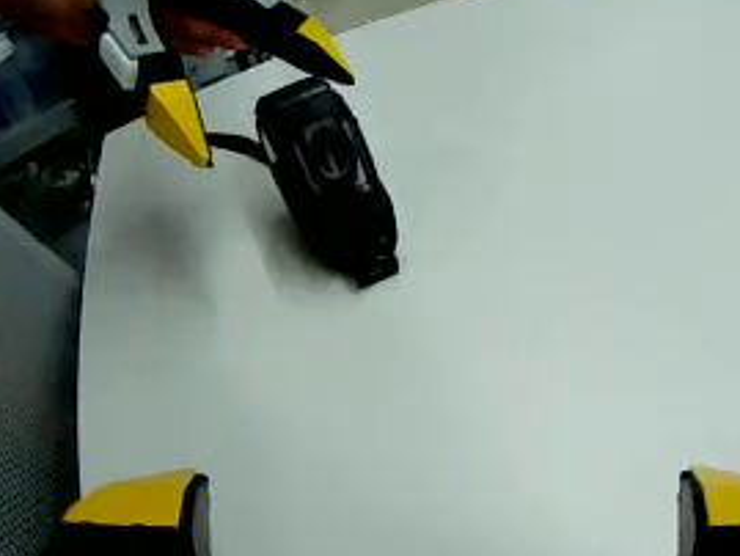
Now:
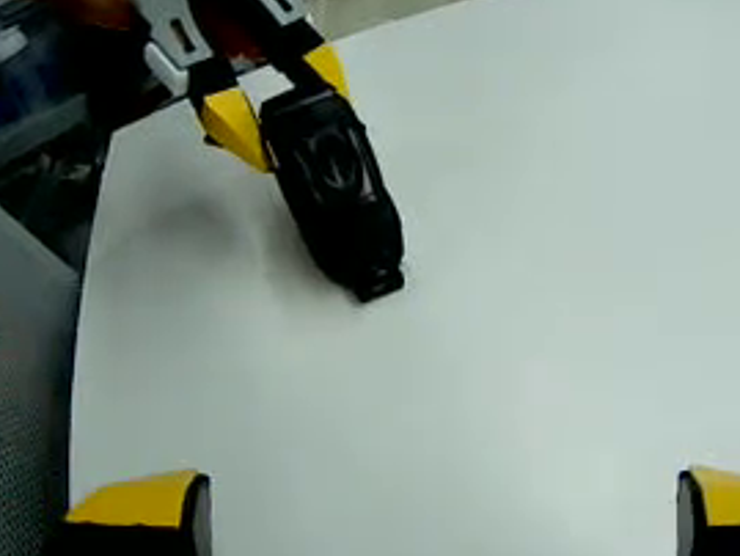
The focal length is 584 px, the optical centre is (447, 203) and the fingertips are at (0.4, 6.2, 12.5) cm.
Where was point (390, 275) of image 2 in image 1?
[387, 261]
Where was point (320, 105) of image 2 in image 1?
[316, 100]
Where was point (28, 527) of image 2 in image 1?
[36, 523]
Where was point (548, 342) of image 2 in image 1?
[538, 328]
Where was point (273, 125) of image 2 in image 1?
[271, 118]
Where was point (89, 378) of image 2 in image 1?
[92, 376]
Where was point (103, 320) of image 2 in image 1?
[103, 318]
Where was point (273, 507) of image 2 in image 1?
[270, 505]
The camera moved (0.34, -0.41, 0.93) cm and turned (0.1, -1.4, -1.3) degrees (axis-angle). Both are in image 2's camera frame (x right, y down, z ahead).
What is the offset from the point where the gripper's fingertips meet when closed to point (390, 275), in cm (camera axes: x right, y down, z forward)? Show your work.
Same point in image 1: (387, 261)
Lens distortion: too large to triangulate
Depth ≈ 27.1 cm
Right of the camera = (x - centre x) * depth / focal length = (390 - 447) * 27.1 / 584 = -2.6 cm
Down from the camera = (y - centre y) * depth / focal length = (275 - 203) * 27.1 / 584 = 3.3 cm
Offset = (right, down, depth) - fingertips = (-2.6, 3.3, 27.1) - (0.4, 6.2, 12.5) = (-3.0, -2.9, 14.6) cm
Would the fingertips close on that exact spot? no
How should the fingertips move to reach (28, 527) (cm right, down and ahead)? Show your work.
Same point in image 1: (36, 523)
Lens distortion: too large to triangulate
Depth ≈ 18.0 cm
Right of the camera ≈ -18.7 cm
Down from the camera ≈ 14.5 cm
Offset = (right, down, depth) - fingertips = (-18.7, 14.5, 18.0) - (0.4, 6.2, 12.5) = (-19.1, 8.3, 5.5) cm
Would the fingertips close on that exact spot? no
